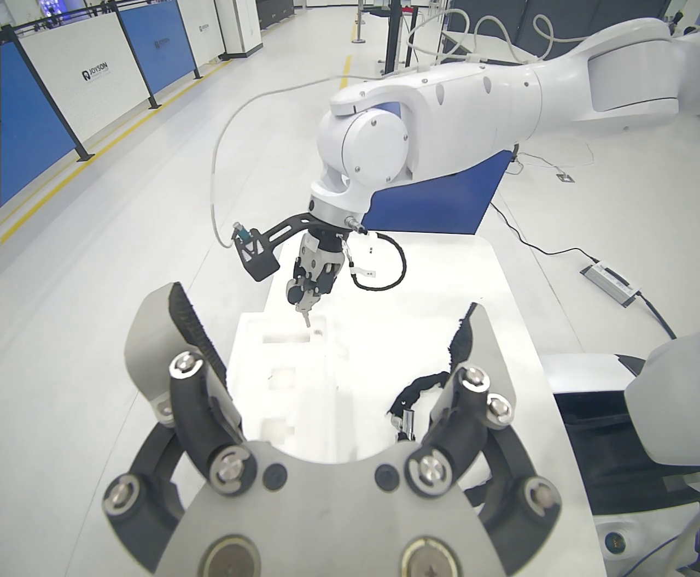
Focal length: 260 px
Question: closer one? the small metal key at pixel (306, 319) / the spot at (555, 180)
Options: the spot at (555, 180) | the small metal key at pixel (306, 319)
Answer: the small metal key at pixel (306, 319)

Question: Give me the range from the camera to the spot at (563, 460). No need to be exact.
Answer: 0.4m

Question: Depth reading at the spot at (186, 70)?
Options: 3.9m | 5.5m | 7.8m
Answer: 3.9m

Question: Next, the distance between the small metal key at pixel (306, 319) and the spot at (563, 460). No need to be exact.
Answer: 0.5m

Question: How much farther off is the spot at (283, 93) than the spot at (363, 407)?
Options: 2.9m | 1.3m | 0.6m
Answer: 2.9m

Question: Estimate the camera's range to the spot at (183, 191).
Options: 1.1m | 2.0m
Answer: 2.0m

